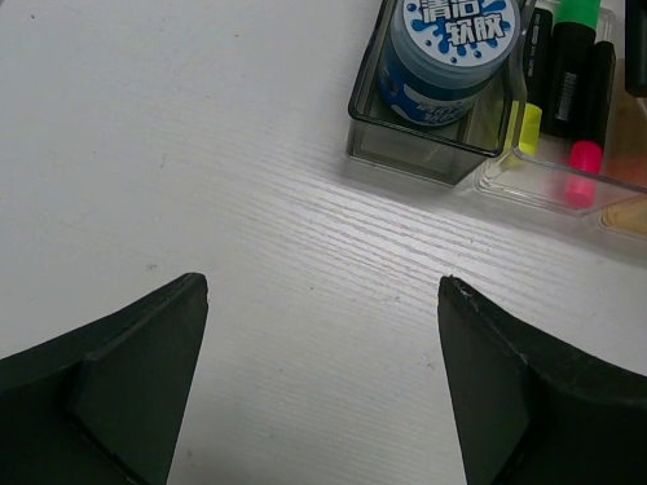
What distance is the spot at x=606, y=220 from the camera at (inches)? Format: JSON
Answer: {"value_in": 12.0}
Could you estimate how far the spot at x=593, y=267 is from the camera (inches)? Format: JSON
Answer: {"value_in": 12.0}
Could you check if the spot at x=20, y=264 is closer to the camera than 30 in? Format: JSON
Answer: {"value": true}
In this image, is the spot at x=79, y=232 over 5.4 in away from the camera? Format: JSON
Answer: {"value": true}
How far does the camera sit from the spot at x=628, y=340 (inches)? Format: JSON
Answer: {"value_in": 11.7}
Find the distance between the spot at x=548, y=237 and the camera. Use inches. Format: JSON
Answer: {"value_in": 12.1}
